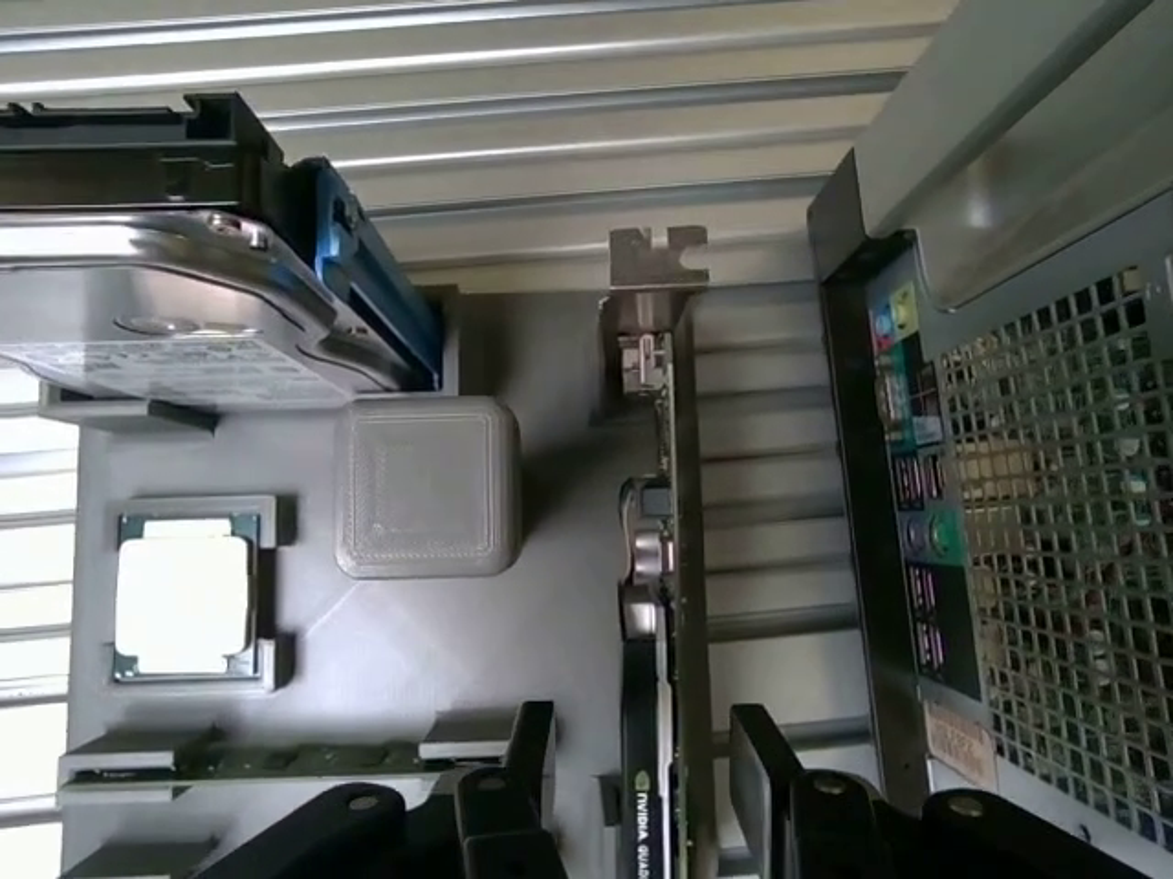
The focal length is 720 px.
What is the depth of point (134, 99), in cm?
27.3
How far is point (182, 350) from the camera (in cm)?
16.5
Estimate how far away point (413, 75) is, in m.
0.28
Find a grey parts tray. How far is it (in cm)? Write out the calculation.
Location: (429, 466)
Edges: (338, 488), (517, 488)
Apparent size = 517 - 338 = 179 px
Actual size ≈ 2.8 cm
Distance from the camera = focal length · actual size / apparent size = 720 · 2.8 / 179 = 11.3 cm
